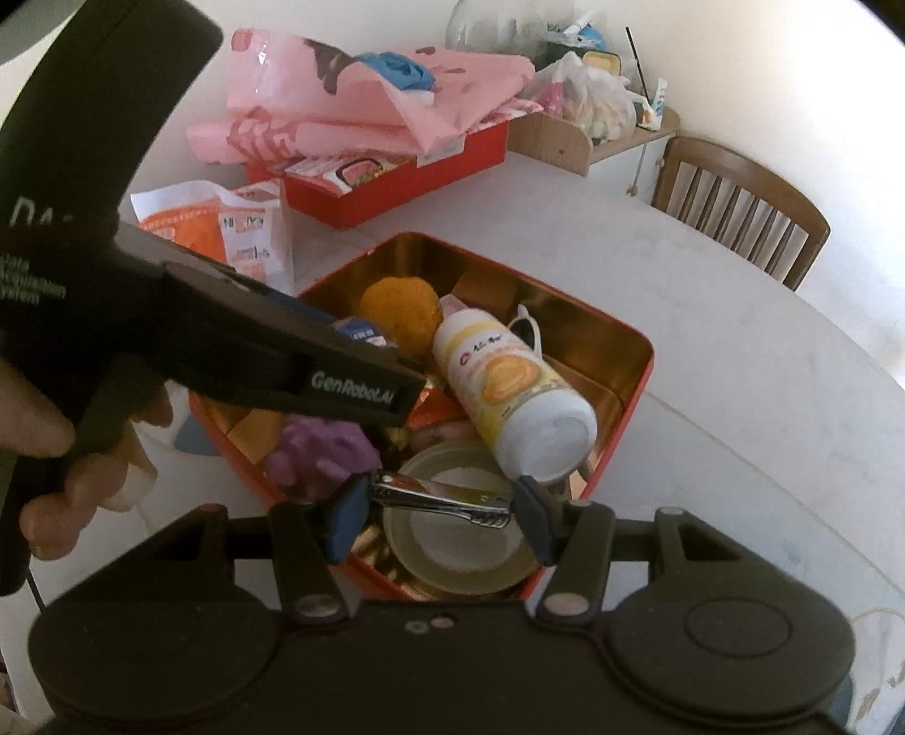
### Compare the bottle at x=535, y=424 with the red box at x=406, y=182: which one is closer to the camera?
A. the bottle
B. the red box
A

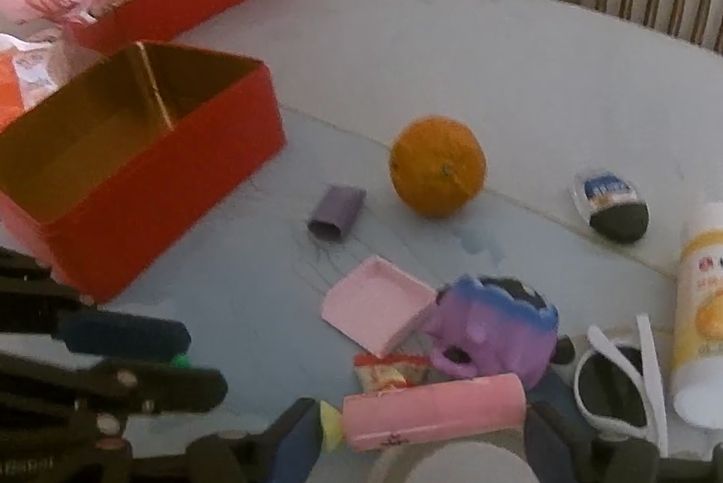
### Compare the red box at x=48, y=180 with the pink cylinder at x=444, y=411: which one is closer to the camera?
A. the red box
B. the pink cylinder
B

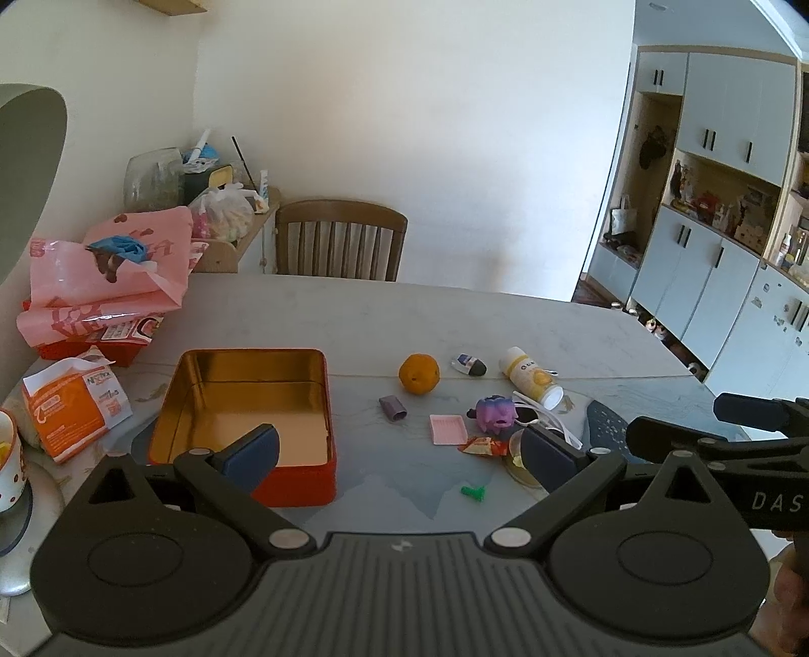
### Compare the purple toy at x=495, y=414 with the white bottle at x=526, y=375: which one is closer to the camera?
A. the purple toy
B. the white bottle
A

